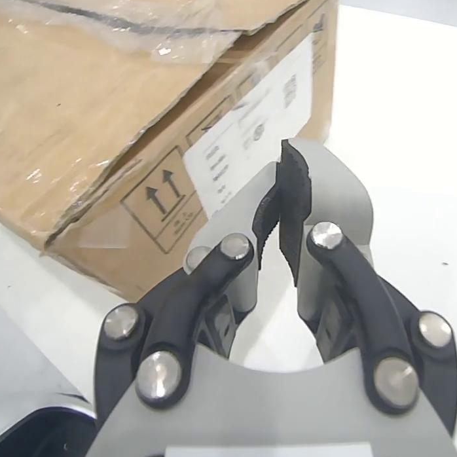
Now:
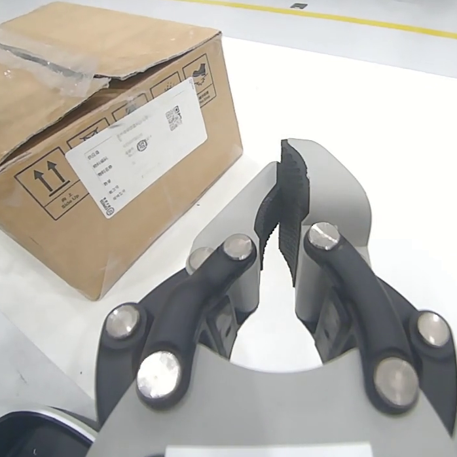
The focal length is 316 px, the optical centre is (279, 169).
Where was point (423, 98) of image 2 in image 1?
out of view
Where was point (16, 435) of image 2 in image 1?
[45, 430]
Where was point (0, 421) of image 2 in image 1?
[29, 418]
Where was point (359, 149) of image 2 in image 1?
[451, 133]
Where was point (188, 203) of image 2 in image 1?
hidden
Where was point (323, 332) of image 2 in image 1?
on the gripper
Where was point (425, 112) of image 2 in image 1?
out of view
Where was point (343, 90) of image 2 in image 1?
[418, 57]
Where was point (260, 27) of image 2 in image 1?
out of view
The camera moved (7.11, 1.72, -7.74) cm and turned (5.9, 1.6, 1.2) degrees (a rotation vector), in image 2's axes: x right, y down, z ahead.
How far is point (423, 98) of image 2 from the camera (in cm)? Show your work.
Same point in image 1: out of view, so can't triangulate
Depth ≈ 48.7 cm
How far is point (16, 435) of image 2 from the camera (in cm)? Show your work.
Same point in image 1: (45, 430)
Lens distortion: too large to triangulate
Depth ≈ 49.0 cm
